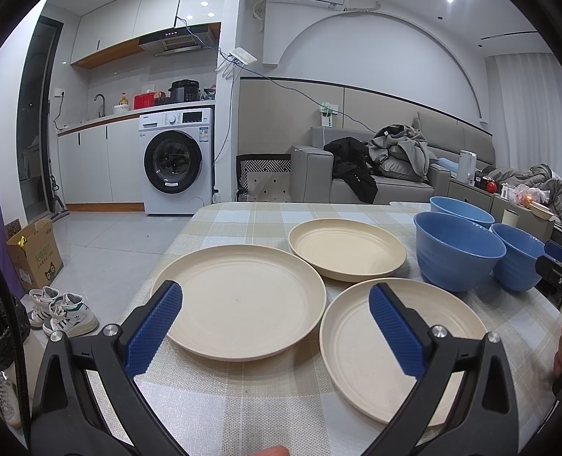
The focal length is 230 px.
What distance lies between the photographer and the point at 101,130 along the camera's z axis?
160.5 cm

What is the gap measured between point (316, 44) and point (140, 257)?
2705mm

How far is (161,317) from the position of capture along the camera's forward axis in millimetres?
83

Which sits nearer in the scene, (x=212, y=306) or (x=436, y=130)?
(x=212, y=306)

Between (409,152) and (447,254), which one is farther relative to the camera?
(409,152)

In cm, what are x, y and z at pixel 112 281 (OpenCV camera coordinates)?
(-107.2, 35.4, 111.0)

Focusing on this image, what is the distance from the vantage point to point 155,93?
6.311ft

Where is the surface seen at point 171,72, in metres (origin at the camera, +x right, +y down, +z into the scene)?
(-1.255, -1.790, 1.896)

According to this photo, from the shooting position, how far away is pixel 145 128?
5.722 feet

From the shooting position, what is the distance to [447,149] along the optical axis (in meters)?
2.363

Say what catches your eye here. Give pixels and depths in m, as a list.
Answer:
- cream speckled plastic plates (242, 302): 0.301 m
- checked woven tablecloth (246, 401): 0.165 m

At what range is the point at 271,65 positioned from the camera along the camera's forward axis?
6.320 ft

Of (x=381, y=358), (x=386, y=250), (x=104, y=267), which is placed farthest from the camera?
(x=104, y=267)

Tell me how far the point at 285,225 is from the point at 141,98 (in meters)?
2.566

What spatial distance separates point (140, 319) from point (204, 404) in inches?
6.18

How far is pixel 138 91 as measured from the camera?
193.3cm

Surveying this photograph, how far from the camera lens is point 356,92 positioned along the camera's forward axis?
2.066 meters

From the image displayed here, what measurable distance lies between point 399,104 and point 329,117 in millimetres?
950
